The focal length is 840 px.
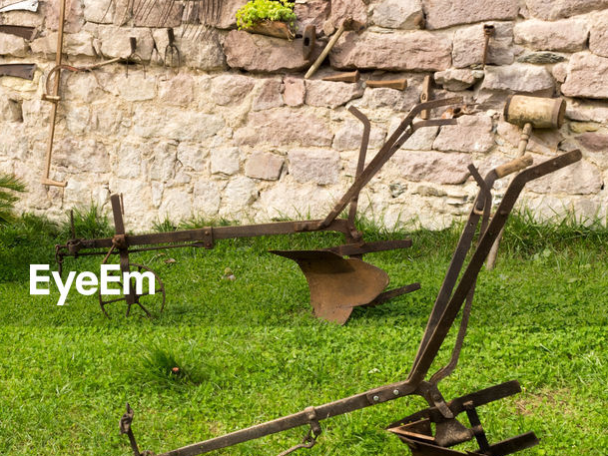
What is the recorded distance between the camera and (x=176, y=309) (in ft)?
16.2

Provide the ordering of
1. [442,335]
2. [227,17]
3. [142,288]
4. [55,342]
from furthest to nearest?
[227,17] → [142,288] → [55,342] → [442,335]

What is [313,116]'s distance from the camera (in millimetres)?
6513

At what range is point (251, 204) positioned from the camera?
679cm

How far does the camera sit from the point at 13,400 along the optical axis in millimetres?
3658

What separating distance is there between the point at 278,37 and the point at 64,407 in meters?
3.71

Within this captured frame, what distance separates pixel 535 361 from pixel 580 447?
81cm

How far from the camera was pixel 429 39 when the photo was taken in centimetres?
622

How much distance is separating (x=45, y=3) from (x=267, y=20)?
2056mm

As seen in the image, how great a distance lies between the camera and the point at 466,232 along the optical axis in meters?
2.73

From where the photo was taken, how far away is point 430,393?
110 inches

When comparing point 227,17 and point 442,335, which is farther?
point 227,17

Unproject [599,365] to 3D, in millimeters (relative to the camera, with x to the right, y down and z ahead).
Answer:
(1258, 599, 3811)

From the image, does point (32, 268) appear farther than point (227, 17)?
No

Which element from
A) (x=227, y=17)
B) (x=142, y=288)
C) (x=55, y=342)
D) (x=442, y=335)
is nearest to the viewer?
(x=442, y=335)

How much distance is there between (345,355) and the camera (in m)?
4.04

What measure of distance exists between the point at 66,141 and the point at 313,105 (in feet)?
7.24

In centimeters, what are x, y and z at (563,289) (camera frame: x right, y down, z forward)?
(141, 35, 487)

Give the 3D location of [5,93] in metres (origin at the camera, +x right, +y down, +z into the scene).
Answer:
(-2.62, -1.19, 7.23)

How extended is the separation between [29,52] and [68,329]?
3.38 meters

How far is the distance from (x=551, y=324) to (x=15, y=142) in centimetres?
492

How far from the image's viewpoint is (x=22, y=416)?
11.5ft

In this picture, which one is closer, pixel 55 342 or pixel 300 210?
pixel 55 342
